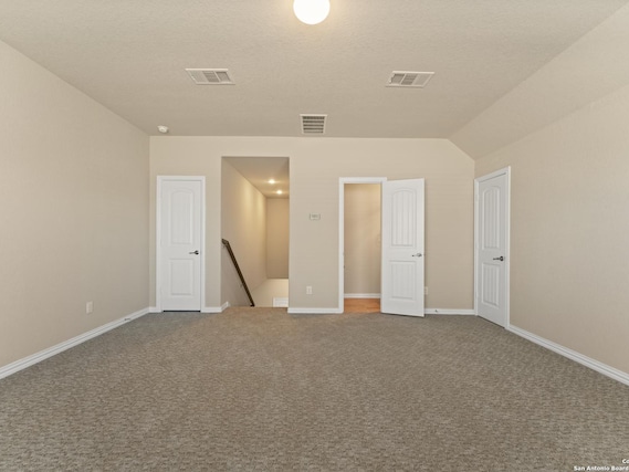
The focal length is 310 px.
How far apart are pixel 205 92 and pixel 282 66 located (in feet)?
3.39

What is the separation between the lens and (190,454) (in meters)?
1.69

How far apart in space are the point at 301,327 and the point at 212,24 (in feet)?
11.2

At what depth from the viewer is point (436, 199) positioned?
4.99m

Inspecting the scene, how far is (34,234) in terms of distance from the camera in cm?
294

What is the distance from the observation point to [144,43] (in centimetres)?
258

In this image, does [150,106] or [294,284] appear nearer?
[150,106]

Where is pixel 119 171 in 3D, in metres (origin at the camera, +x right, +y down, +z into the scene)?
(-2.63, -0.87, 4.23)

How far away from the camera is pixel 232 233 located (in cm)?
602

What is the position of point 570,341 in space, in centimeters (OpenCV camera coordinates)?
(258, 105, 314)

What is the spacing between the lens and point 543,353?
325cm

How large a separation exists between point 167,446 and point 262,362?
4.18 ft

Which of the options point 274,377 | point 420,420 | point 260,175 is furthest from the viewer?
point 260,175

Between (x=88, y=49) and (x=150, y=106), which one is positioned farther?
(x=150, y=106)

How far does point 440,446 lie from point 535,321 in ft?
8.70

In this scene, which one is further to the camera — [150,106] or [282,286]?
[282,286]

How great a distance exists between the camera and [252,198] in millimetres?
8041

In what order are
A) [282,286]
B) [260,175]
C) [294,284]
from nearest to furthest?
1. [294,284]
2. [260,175]
3. [282,286]

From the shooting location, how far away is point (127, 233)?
439cm

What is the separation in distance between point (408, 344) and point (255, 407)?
2003 mm

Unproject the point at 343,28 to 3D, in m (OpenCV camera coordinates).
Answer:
(0.22, -1.59, 2.39)

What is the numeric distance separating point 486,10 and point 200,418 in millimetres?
3363

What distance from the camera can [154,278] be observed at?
4930 millimetres
